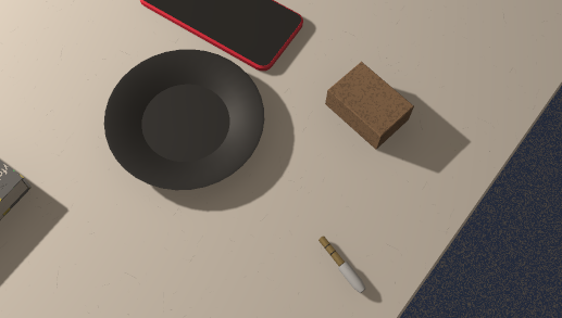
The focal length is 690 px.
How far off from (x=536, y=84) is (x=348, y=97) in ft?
0.639

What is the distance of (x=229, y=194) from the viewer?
2.010ft

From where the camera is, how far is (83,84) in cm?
65.5

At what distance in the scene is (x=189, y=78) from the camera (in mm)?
653

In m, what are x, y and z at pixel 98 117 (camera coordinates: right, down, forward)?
(-0.171, -0.039, 0.640)

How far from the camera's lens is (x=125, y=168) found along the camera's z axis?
603mm

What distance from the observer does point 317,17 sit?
2.280 ft

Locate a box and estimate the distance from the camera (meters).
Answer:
(369, 104), 0.622 meters

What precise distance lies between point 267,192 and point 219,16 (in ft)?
0.630

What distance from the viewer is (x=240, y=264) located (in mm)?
587

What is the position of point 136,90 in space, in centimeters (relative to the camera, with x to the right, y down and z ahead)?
(-13.6, -6.4, 64.1)

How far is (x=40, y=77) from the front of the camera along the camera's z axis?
0.657m

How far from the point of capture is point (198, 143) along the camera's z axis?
628 millimetres

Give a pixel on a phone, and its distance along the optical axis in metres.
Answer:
(222, 11), 0.685 metres
